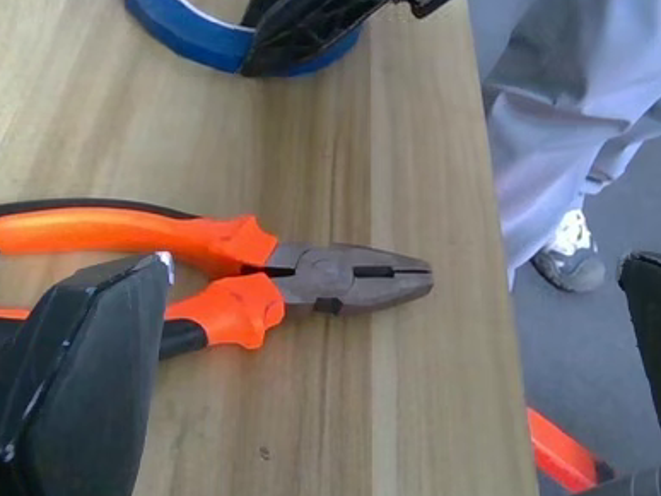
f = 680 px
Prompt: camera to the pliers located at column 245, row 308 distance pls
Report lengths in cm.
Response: Approximately 21.2 centimetres.

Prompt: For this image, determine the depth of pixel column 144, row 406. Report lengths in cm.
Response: Approximately 9.4 centimetres.

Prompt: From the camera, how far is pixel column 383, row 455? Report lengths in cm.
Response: Approximately 21.8 centimetres.

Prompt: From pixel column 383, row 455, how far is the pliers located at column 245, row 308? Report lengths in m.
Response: Approximately 0.065 metres.

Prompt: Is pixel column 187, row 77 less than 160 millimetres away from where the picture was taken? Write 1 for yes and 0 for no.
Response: 0

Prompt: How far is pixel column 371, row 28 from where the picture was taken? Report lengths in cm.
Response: Approximately 33.4 centimetres.

